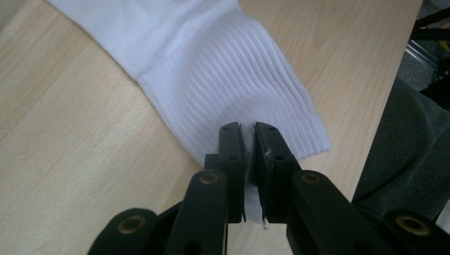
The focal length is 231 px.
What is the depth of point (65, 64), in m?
0.122
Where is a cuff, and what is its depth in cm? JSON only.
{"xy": [233, 74], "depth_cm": 13.6}
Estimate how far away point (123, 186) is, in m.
0.121
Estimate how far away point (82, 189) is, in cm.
11.5
